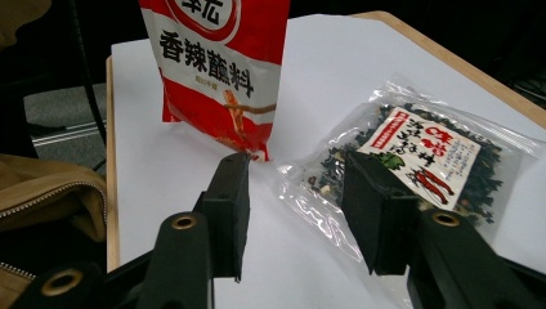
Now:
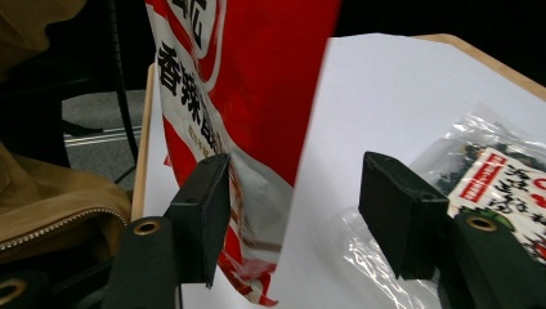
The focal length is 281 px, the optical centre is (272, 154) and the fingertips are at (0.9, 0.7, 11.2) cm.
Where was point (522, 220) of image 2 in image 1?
[411, 158]
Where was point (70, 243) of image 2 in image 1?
[57, 215]
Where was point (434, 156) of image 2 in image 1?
[355, 117]
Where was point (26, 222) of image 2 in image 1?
[19, 195]
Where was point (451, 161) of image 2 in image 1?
[368, 120]
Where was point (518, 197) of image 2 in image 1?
[411, 142]
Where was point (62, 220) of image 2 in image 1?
[50, 192]
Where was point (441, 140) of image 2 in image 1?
[362, 105]
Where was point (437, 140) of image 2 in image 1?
[359, 105]
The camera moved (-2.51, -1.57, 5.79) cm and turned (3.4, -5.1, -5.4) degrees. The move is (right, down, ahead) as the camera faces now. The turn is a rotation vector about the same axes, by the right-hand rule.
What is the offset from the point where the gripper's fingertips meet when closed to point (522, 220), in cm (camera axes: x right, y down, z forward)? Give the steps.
In image 1: (411, 158)
Lens distortion: small
Without the rotation = (411, 158) rotated by (-3.4, 5.1, 5.4) degrees = (442, 190)
Shift in x = 442 − 522 = -80 px
Pixels from centre = 442 − 272 = 170 px
Depth = (focal length × move right − pixels from centre × move ahead) ÷ shift = (281 × (-2.51) − 170 × 5.79) ÷ (-80) = (-705.31 − 984.3) ÷ (-80) = -1689.61 ÷ (-80) = 21.1 cm
Right of the camera = (x − centre x) × depth ÷ focal length = (522 − 272) × 21.1 ÷ 281 = 18.8 cm
Down from the camera = (y − centre y) × depth ÷ focal length = (220 − 154) × 21.1 ÷ 281 = 5.0 cm
Offset = (right, down, depth) − fingertips = (18.8, 5.0, 21.1) − (0.9, 0.7, 11.2) = (17.9, 4.3, 9.9) cm
Would the fingertips close on that exact spot? no
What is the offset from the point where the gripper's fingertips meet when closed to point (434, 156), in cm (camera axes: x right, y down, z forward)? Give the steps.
In image 1: (355, 117)
Lens distortion: small
Without the rotation = (355, 117) rotated by (-3.4, 5.1, 5.4) degrees = (385, 142)
Shift in x = 385 − 434 = -49 px
Pixels from centre = 385 − 272 = 113 px
Depth = (focal length × move right − pixels from centre × move ahead) ÷ shift = (281 × (-2.51) − 113 × 5.79) ÷ (-49) = (-705.31 − 654.27) ÷ (-49) = -1359.58 ÷ (-49) = 27.7 cm
Right of the camera ≈ 16.1 cm
Down from the camera ≈ 0.2 cm
Offset = (right, down, depth) − fingertips = (16.1, 0.2, 27.7) − (0.9, 0.7, 11.2) = (15.2, -0.5, 16.5) cm
Would the fingertips close on that exact spot? no
